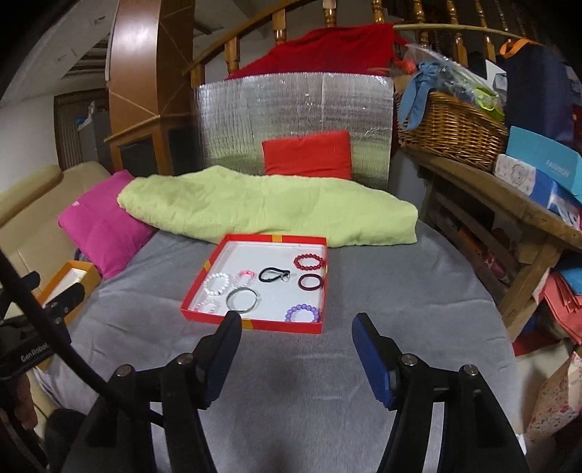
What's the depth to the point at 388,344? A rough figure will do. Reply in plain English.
Measured from the camera, the point at 388,344 is 0.09 m away.
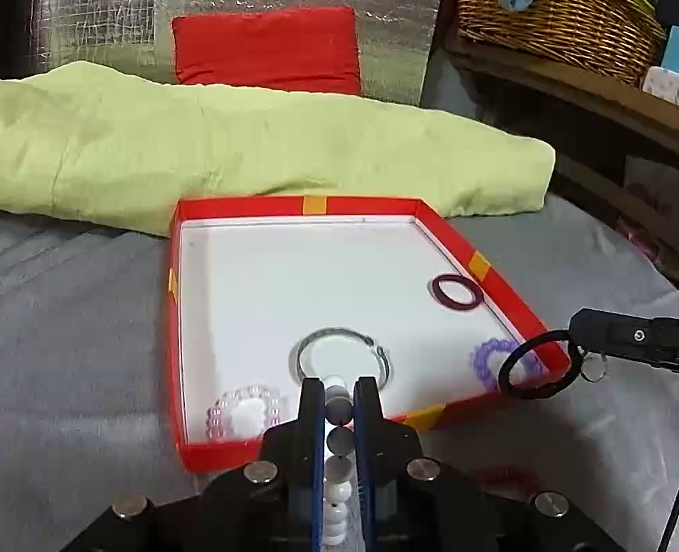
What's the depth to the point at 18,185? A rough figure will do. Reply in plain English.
Measured from the camera, the point at 18,185 is 0.29 m away.
